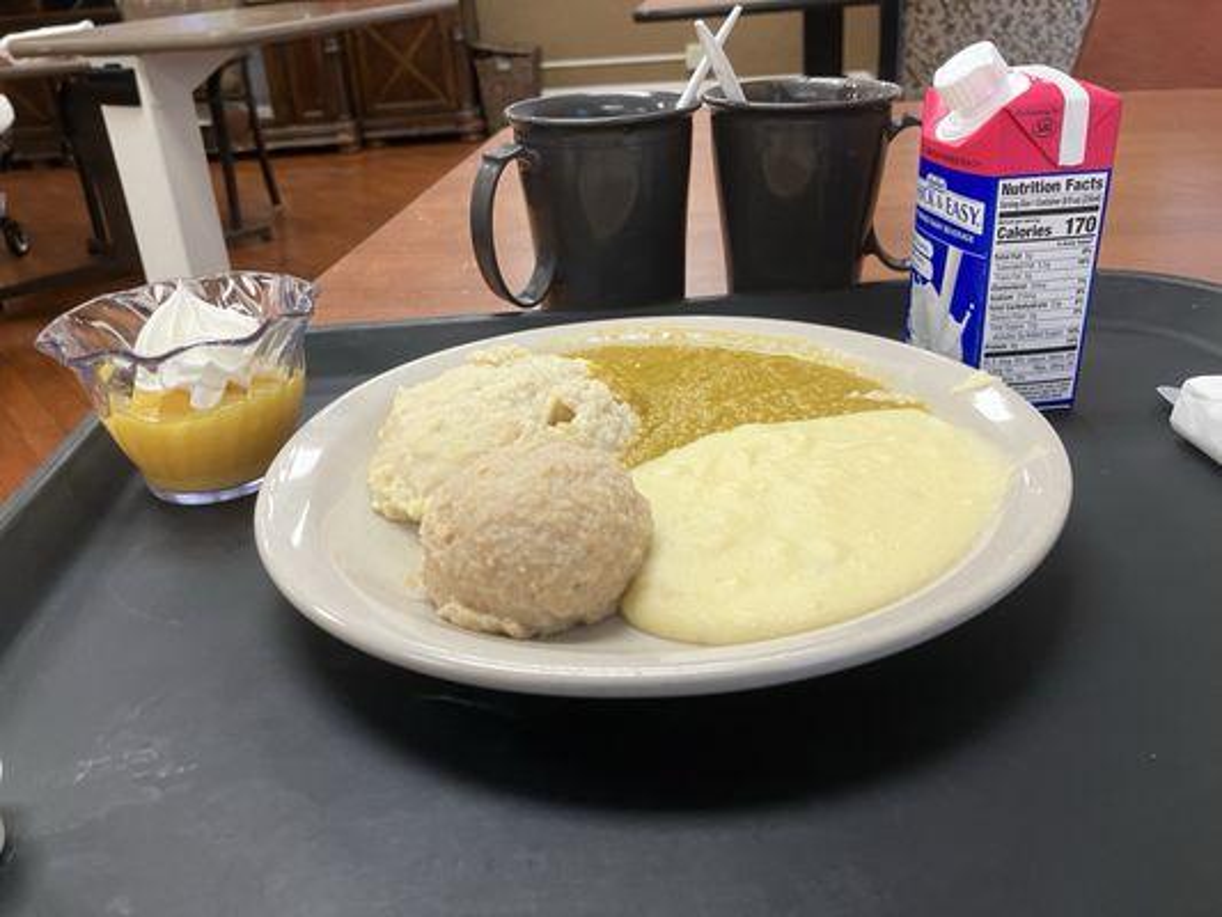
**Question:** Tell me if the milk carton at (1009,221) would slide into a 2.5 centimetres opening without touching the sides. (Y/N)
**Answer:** N

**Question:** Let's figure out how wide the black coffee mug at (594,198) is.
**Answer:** 9.1 centimetres

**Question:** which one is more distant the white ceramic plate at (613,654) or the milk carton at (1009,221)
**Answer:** The milk carton

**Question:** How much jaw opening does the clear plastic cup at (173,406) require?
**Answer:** 9.3 centimetres

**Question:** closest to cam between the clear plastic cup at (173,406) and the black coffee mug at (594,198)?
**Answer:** The clear plastic cup

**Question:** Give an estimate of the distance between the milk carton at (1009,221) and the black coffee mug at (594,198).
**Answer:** 17.3 centimetres

